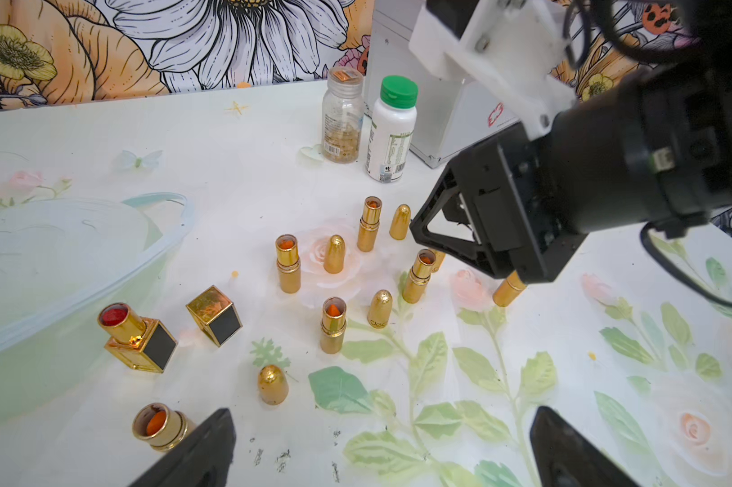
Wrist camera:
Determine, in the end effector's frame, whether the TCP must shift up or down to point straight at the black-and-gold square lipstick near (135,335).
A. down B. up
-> A
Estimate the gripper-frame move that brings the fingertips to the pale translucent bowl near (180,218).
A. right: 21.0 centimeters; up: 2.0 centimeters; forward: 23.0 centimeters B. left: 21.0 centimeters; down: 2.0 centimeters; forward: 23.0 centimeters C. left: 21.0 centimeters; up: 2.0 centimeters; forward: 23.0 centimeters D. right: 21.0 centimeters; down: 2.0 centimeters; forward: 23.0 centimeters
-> B
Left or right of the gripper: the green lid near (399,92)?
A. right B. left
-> A
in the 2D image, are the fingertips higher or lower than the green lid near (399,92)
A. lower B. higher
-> A
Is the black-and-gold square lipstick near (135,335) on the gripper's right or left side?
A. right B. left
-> B
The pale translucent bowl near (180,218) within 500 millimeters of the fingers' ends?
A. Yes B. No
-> A
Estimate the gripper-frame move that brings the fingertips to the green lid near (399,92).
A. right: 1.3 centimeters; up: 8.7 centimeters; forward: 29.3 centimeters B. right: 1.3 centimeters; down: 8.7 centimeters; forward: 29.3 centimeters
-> A
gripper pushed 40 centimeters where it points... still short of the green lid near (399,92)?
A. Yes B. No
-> B
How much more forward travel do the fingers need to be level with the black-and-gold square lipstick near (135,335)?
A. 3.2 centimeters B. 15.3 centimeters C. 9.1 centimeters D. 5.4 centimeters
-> C
